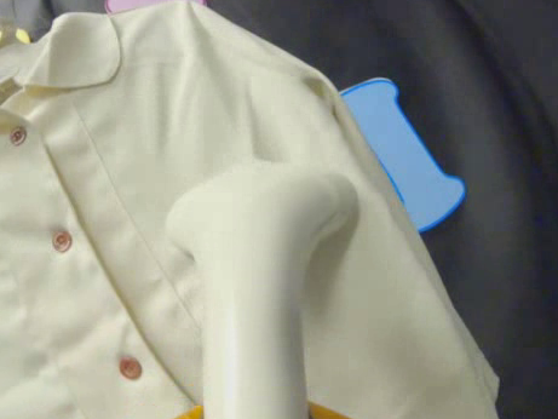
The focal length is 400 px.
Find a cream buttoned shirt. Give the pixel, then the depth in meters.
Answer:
(46, 270), 0.209 meters

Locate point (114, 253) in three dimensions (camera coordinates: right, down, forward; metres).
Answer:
(-0.096, 0.029, 0.217)

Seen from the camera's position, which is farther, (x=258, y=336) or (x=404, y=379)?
(x=404, y=379)

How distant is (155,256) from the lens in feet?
0.72

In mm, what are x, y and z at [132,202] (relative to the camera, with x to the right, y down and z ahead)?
(-89, -6, 231)

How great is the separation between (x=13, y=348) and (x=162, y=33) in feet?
0.97

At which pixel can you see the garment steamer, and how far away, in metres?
(252, 331), 0.115 metres

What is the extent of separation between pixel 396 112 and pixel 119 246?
579mm

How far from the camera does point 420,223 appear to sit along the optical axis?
610 millimetres

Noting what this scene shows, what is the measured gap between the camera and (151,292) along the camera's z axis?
8.35 inches

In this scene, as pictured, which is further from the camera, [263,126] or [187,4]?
[187,4]

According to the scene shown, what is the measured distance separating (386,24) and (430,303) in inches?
28.60

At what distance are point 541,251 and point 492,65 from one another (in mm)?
426

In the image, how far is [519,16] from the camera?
64.4 centimetres

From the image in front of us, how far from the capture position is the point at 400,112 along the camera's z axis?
662 mm

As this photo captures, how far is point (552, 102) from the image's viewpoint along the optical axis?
0.65 meters

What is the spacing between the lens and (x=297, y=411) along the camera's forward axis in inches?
4.13

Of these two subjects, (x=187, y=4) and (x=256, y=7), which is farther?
(x=256, y=7)

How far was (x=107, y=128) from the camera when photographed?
249 mm
